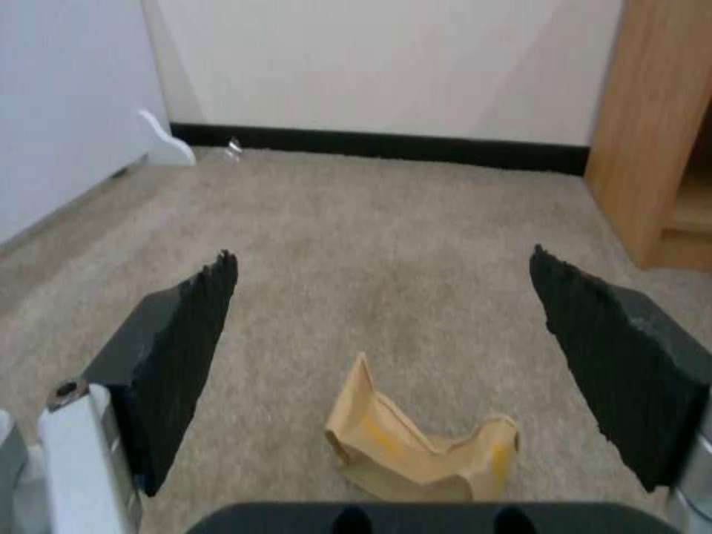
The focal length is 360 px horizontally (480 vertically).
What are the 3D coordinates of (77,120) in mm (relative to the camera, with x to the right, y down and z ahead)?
(-611, -242, 789)

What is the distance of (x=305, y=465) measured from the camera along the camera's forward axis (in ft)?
1.249

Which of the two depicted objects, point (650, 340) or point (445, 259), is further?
point (445, 259)

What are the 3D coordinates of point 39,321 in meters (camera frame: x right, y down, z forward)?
(-0.480, 0.061, 0.546)

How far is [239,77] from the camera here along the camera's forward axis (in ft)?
3.168

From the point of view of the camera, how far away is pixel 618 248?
0.645 m

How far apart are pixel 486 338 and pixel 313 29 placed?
68.8 cm

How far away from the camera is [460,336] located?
1.660ft

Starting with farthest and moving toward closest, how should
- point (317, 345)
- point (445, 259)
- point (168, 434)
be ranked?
point (445, 259) > point (317, 345) > point (168, 434)

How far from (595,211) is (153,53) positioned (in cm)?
113.6

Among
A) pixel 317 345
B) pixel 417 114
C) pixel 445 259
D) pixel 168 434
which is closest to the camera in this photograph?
pixel 168 434

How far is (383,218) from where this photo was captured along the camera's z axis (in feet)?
2.428

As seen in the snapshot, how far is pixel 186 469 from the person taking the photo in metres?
0.380

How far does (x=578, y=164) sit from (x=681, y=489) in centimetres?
92.4

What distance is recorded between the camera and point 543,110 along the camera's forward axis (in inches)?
32.60

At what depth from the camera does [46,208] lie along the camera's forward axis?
735 mm

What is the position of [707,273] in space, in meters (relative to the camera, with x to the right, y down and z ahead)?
(0.567, 0.007, 0.581)

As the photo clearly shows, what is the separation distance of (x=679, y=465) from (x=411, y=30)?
2.841 ft

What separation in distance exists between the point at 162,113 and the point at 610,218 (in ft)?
3.712

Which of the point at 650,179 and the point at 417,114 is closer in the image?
the point at 650,179

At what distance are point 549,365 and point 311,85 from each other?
74.0 centimetres

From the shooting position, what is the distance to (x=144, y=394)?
69mm

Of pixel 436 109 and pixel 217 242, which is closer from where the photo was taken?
pixel 217 242
